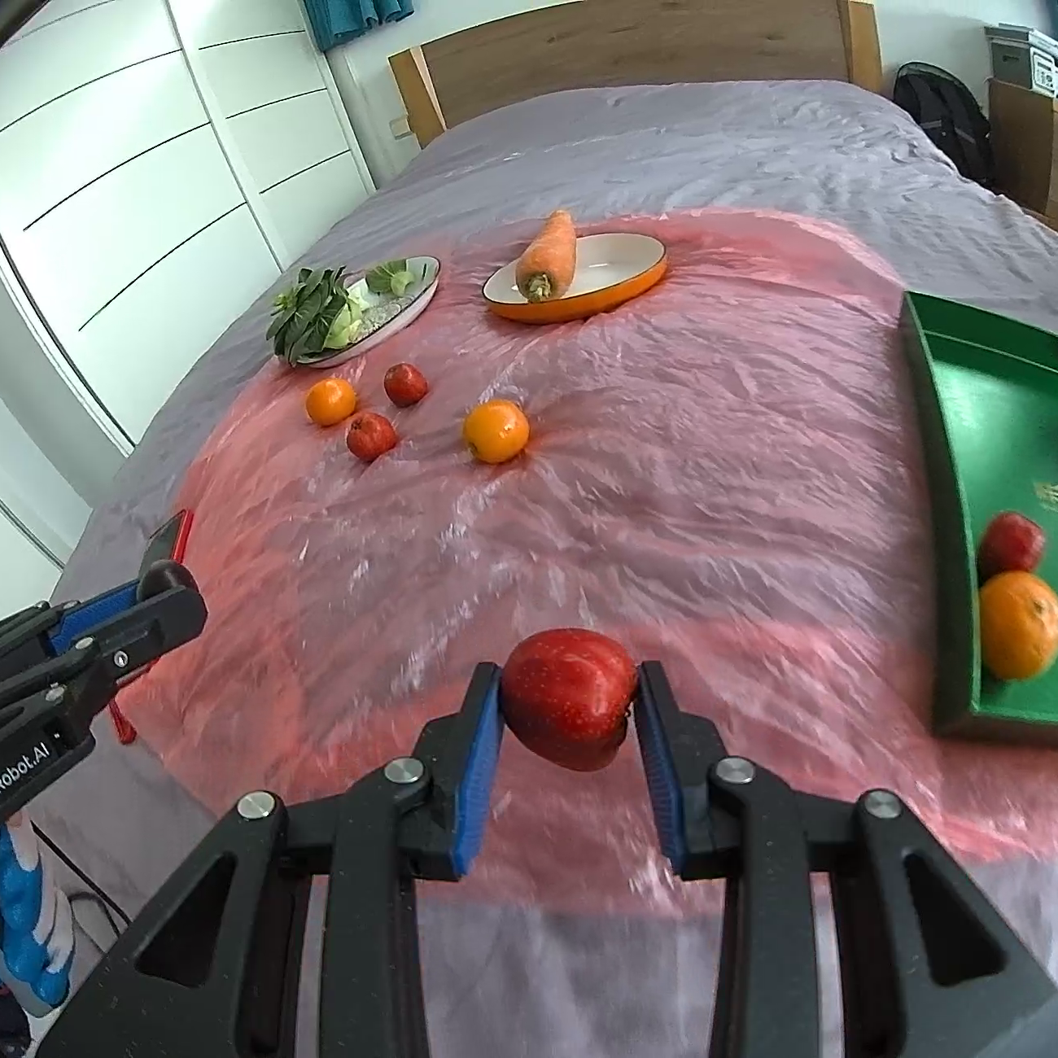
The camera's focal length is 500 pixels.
If the red apple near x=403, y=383 should be pushed away from the red fruit near x=566, y=681, do the fingers go on its right or left side in the camera image?
right
If a plate must go to the right of both the red apple and the red fruit near x=566, y=681 in the image, which one must it go beside, the red fruit near x=566, y=681 or the red apple?
the red fruit
Would it be correct to say the red fruit near x=566, y=681 sits farther from the lens than the red apple?
no
